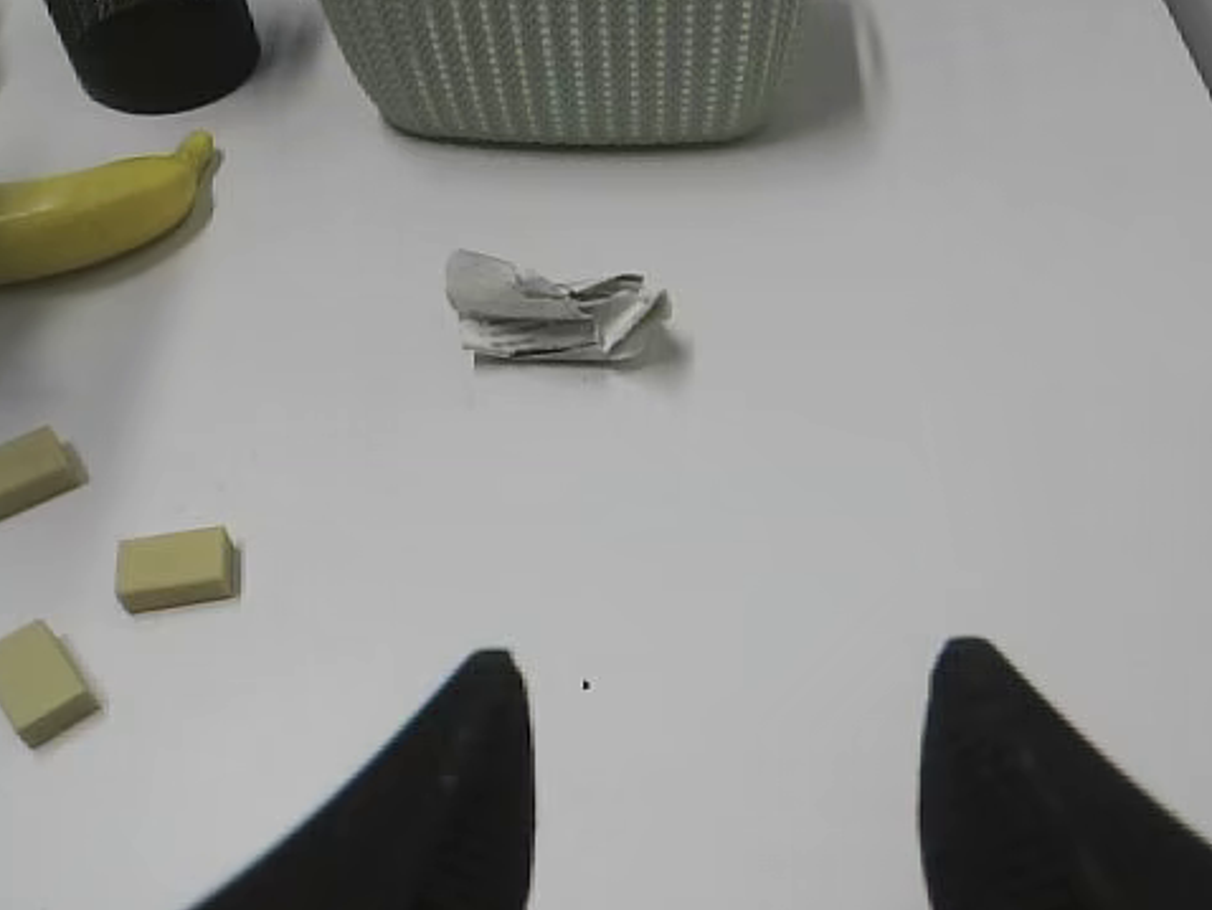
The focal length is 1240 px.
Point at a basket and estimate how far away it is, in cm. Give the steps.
Pixel: (604, 36)
Edge pixels: (335, 35), (797, 35)
Size in pixels = 797 - 335 = 462 px
Physical size ≈ 17.6 cm
Depth = focal length · physical size / size in pixels = 1240 · 17.6 / 462 = 47.2 cm
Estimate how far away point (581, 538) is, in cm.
39.6
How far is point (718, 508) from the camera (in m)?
0.405
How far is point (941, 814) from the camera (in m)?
0.114
